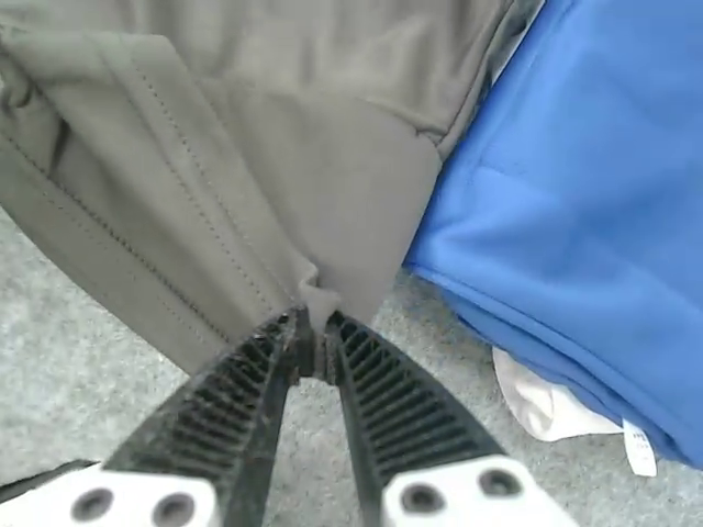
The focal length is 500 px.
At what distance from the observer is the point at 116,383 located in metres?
0.18

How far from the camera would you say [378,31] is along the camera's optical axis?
0.548ft

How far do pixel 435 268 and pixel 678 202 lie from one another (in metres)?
0.08

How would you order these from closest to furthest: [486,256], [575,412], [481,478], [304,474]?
[481,478] < [486,256] < [575,412] < [304,474]

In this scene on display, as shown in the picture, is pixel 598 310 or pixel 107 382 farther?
pixel 107 382

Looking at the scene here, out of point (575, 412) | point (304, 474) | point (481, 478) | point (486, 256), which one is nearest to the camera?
point (481, 478)

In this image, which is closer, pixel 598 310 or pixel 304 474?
pixel 598 310

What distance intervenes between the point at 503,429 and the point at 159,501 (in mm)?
173

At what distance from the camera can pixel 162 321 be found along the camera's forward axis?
0.17 metres

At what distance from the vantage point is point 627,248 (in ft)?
0.52

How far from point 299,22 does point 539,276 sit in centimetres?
11.1

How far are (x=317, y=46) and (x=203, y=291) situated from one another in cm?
9.0

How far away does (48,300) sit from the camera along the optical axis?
174mm

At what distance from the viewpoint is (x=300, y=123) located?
0.16 m

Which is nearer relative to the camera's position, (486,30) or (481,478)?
(481,478)

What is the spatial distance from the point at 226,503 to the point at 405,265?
0.331 feet

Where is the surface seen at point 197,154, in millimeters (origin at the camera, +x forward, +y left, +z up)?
(158, 47, 32)

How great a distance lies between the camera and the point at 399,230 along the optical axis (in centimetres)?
16.0

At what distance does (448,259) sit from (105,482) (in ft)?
0.35

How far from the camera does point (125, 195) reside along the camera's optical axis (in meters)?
0.16

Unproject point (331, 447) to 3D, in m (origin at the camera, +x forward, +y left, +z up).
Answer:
(0.203, 0.006, -0.077)

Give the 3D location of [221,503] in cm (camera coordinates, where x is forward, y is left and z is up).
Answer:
(7.5, 1.8, -3.7)

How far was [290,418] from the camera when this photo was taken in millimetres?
198
